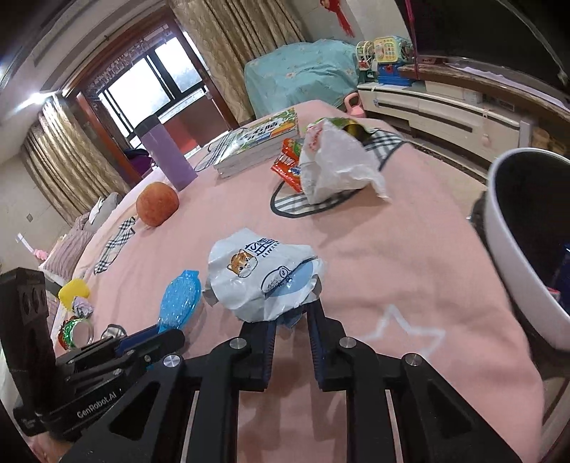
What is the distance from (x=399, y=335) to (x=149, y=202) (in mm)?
427

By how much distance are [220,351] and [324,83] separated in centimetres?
163.2

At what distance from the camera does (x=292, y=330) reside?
0.14 m

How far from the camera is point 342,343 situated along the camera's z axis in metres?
0.08

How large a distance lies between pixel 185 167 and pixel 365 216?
42.2 cm

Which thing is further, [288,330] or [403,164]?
[403,164]

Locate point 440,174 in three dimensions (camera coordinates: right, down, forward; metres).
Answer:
(0.695, -0.325, 0.798)

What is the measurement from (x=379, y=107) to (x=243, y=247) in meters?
1.51

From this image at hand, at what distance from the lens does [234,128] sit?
2170mm

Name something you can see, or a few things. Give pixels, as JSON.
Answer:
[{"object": "white trash bin", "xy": [516, 228]}]

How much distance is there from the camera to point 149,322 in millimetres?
204

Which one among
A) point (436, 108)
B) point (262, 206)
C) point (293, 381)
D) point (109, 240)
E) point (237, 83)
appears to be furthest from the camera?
point (237, 83)

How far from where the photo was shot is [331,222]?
19.0 cm

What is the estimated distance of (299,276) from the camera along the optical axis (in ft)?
0.32

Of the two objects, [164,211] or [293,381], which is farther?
[164,211]

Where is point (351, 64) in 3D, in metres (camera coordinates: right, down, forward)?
(0.438, -1.278, 1.114)

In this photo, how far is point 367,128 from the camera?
0.24 m

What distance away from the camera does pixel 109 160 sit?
1.67 meters
